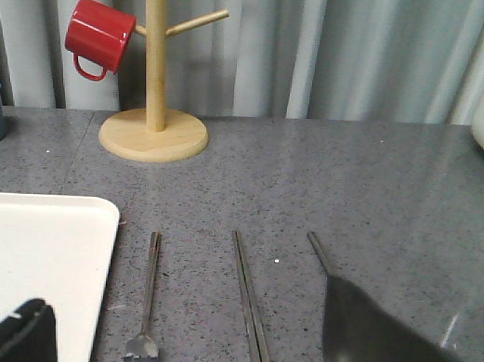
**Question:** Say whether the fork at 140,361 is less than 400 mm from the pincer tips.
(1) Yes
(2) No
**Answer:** 1

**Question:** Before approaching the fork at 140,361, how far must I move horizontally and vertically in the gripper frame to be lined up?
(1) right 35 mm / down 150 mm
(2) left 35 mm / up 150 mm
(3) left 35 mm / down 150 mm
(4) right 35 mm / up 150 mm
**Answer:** 3

